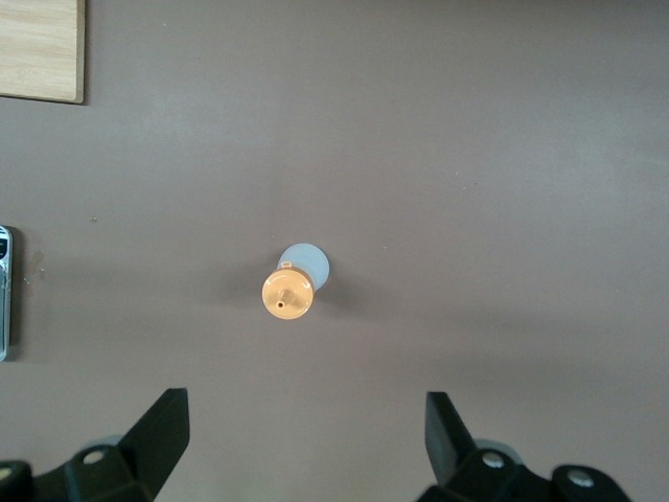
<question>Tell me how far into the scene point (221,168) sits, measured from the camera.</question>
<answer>The depth is 0.557 metres.</answer>
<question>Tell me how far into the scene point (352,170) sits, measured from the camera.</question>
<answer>The depth is 0.552 metres.</answer>
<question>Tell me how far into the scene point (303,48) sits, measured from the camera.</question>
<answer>The depth is 0.531 metres.</answer>
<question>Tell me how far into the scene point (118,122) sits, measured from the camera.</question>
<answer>The depth is 0.553 metres.</answer>
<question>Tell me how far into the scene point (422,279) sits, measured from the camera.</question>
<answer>The depth is 0.570 metres.</answer>
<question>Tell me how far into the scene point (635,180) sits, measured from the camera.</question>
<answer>The depth is 0.541 metres.</answer>
